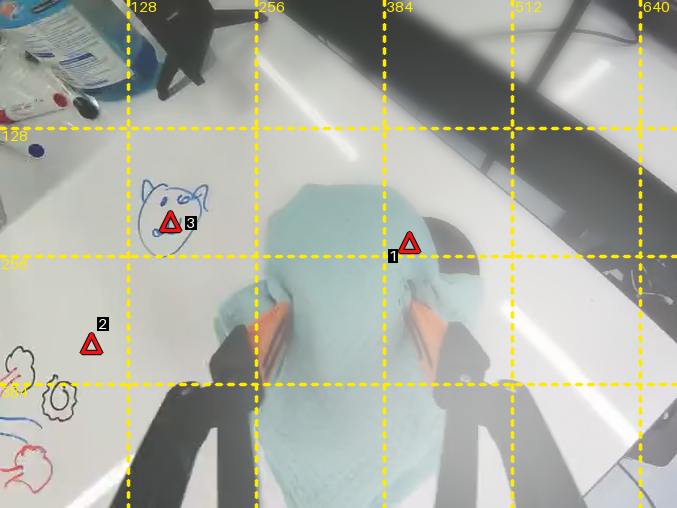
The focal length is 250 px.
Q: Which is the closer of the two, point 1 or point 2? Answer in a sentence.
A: I'd say point 1.
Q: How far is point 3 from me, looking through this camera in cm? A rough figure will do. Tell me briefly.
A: 25 cm.
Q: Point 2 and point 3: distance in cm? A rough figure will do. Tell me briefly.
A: Roughly 14 cm in a straight line.
